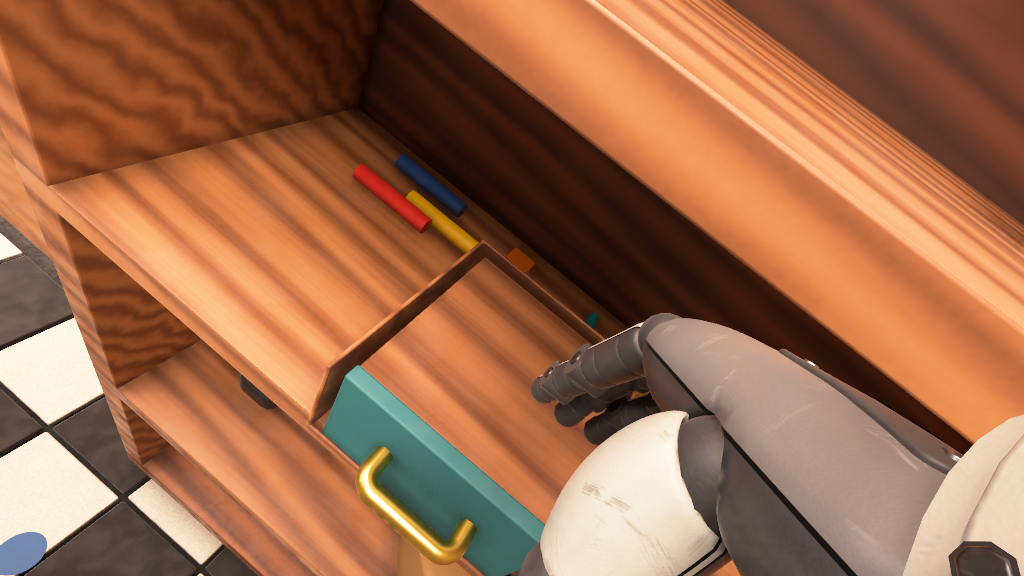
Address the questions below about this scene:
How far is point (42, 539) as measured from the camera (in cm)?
83.2

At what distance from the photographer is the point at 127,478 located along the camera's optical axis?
93.9 centimetres

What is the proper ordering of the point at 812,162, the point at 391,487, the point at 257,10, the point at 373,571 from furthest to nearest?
the point at 373,571
the point at 257,10
the point at 391,487
the point at 812,162

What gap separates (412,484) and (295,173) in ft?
1.36

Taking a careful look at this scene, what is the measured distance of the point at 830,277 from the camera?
0.14 m

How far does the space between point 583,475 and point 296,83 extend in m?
0.64

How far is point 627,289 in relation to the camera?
2.106 ft

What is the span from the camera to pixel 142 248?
16.20 inches

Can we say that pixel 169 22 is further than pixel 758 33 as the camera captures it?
Yes

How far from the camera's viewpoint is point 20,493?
85.5 centimetres

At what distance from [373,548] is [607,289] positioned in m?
0.56

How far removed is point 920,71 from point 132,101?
0.73 m

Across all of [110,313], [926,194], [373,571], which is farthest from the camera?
[373,571]

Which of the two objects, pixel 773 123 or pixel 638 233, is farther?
pixel 638 233

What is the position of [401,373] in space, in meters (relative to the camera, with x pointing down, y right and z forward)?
(0.065, -0.084, 0.336)

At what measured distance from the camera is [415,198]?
59.9 cm

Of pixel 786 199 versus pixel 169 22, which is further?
pixel 169 22

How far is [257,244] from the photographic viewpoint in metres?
0.47

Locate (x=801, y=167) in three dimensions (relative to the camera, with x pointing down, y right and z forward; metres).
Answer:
(-0.036, 0.086, 0.131)

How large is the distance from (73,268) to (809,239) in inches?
26.88

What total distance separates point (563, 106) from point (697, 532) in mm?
134

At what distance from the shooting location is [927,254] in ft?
0.42

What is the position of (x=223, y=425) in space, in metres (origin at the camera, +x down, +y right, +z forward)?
(0.225, -0.473, 0.721)
